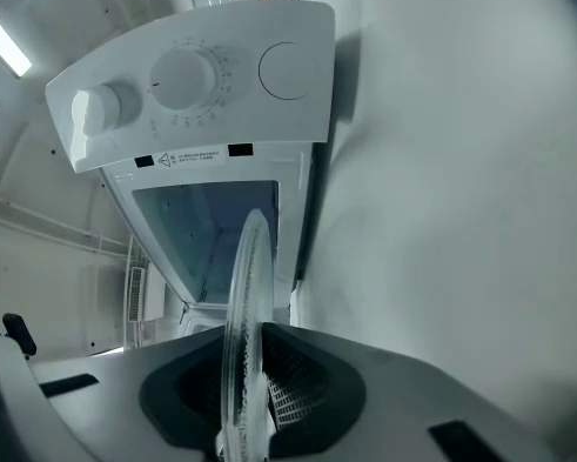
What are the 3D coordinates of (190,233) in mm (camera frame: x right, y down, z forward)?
(-231, 3, 382)

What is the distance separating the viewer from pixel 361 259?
5.43 inches

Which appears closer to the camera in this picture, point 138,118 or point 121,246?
point 138,118

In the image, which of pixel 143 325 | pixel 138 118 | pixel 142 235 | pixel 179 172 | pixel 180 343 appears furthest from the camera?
pixel 143 325

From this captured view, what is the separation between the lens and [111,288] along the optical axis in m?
2.13

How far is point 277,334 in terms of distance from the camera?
9.0cm

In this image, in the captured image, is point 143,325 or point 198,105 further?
point 143,325

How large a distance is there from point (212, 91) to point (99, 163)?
0.411 ft

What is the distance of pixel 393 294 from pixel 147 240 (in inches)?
11.55

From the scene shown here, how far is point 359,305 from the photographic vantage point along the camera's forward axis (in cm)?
14.0

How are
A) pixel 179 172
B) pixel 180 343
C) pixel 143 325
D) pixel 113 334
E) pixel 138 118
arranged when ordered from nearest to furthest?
pixel 180 343
pixel 138 118
pixel 179 172
pixel 113 334
pixel 143 325

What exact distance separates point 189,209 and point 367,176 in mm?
385

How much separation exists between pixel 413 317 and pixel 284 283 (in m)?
0.23

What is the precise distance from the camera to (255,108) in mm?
105

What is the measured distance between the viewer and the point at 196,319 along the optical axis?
32.0 centimetres

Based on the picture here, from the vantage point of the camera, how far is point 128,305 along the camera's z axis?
92.62 inches

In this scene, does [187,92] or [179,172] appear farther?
[179,172]

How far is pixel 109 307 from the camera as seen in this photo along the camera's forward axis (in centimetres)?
203.2

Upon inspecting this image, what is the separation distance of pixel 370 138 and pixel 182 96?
119 millimetres

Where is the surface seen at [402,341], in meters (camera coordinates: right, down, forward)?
(0.069, 0.062, 0.087)

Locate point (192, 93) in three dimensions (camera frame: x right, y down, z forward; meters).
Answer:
(-0.052, -0.081, 0.079)

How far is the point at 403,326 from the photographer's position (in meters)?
0.09

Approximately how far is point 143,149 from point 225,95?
0.08 m
